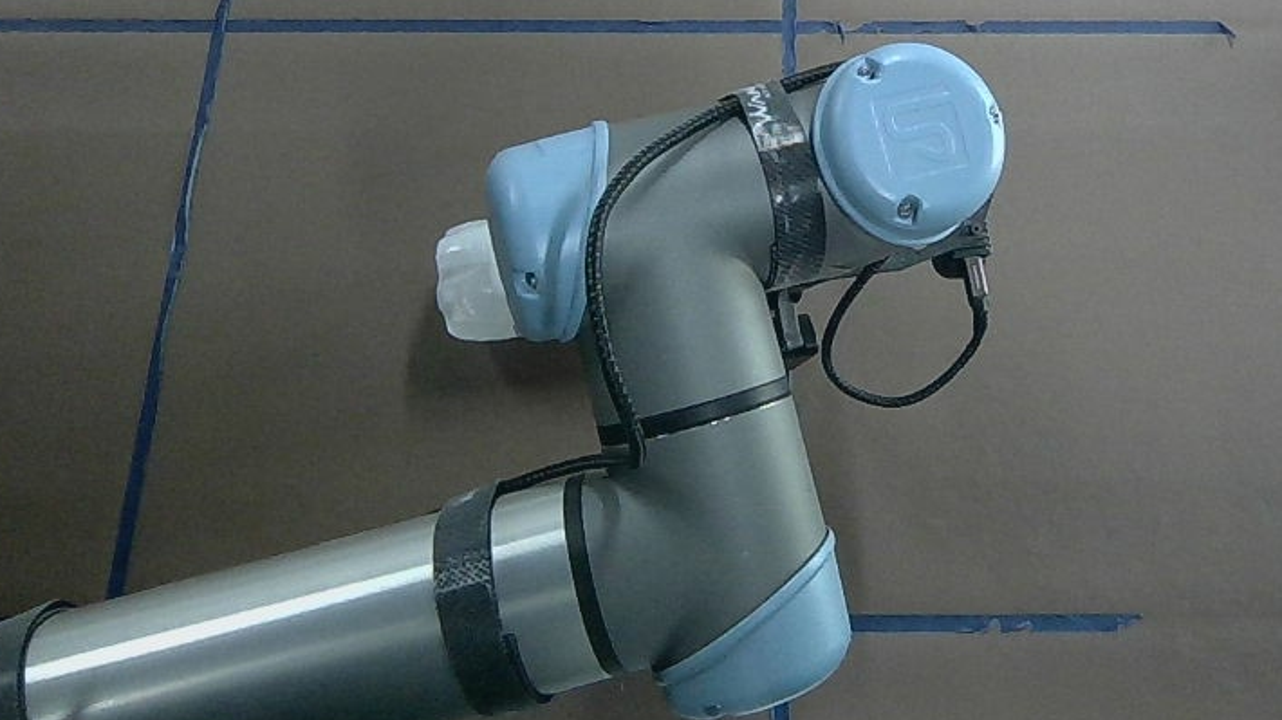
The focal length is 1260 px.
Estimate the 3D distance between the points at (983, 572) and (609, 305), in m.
0.403
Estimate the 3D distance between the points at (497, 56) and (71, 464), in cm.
37.2
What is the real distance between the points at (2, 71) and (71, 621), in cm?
56.4
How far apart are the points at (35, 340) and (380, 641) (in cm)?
51.9
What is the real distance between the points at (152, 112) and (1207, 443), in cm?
73.7
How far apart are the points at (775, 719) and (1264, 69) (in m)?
0.542
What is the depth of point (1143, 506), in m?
0.786
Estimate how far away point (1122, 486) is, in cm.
78.8
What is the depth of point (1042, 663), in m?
0.748
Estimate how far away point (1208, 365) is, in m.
0.814
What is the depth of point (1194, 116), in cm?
87.4
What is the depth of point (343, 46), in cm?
89.0
